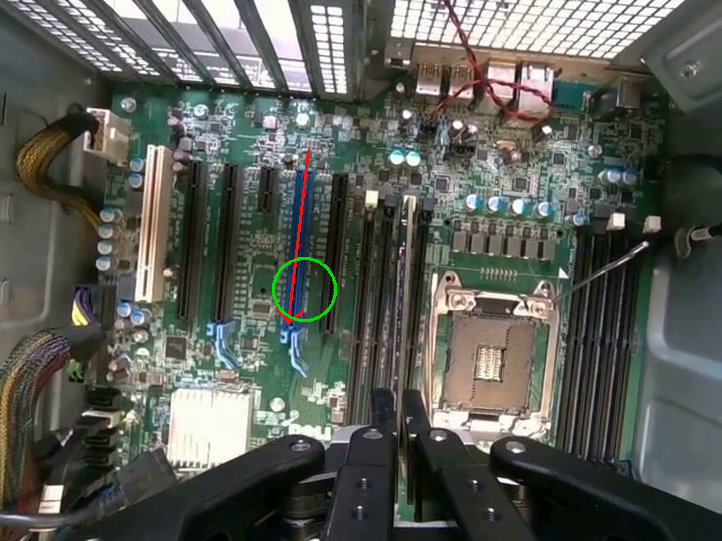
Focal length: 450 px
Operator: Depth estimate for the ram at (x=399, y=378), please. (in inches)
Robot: 10.0 inches
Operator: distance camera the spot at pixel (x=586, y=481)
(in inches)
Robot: 3.5 inches
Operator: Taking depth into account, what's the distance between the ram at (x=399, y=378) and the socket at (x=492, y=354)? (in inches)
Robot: 2.2 inches
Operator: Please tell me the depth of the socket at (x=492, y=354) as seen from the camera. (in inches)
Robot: 10.2 inches
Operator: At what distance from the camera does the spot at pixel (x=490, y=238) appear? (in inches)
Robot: 9.9 inches
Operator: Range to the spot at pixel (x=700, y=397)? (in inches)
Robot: 8.6 inches
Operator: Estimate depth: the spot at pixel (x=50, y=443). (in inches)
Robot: 9.8 inches
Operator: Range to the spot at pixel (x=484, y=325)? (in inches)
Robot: 10.1 inches
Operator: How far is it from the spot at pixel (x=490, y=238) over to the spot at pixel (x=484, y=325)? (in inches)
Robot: 2.0 inches
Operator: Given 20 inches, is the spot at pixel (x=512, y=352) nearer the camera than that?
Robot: Yes
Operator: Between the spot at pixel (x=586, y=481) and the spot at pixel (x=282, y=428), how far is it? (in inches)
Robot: 7.9 inches
